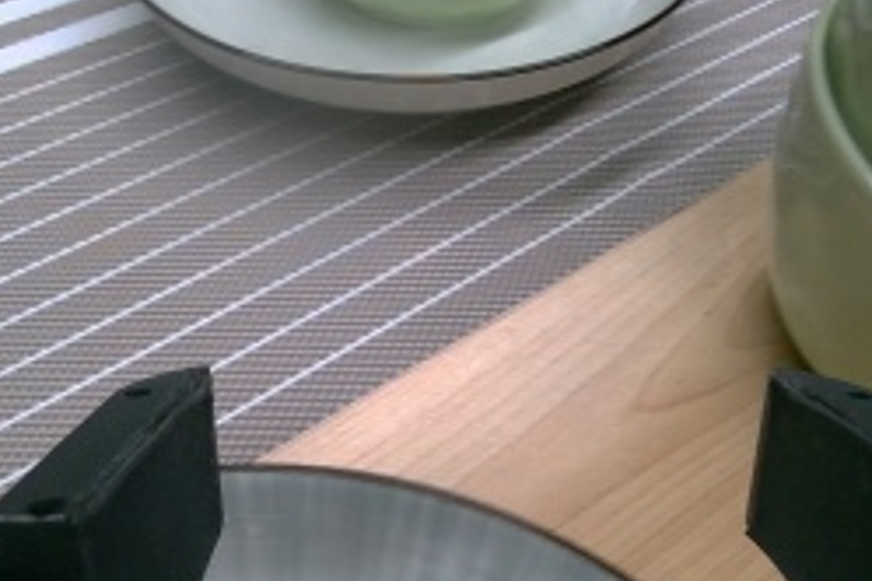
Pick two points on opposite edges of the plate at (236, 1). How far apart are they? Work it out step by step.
Physical span: about 12.3 cm
Edge pixels: (166, 31), (656, 31)
Apparent span = 656 - 166 = 490 px
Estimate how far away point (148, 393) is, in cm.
8.8
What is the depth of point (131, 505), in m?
0.073
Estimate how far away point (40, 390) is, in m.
0.165
